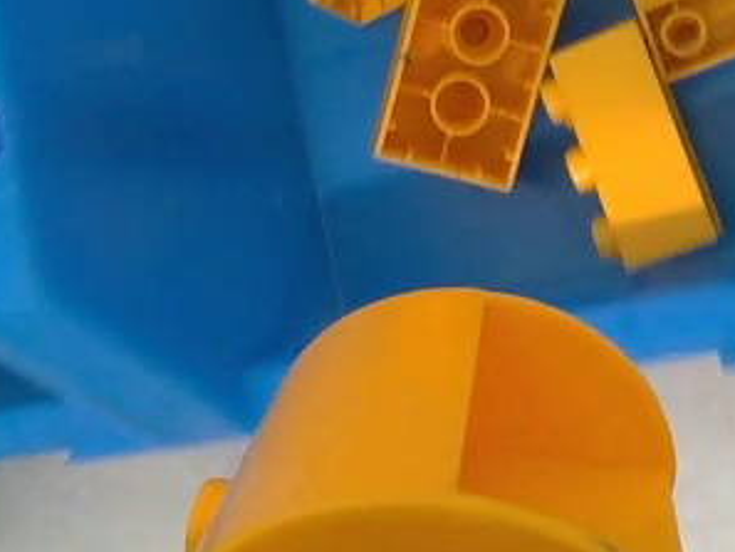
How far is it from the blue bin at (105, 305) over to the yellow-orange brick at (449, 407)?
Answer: 11.8 cm
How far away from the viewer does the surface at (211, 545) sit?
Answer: 6.4 cm
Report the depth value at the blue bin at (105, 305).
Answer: 17.5 cm
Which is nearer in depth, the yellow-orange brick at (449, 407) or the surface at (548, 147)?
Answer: the yellow-orange brick at (449, 407)
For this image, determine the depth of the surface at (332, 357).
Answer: 8.2 cm
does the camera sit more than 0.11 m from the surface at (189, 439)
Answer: yes
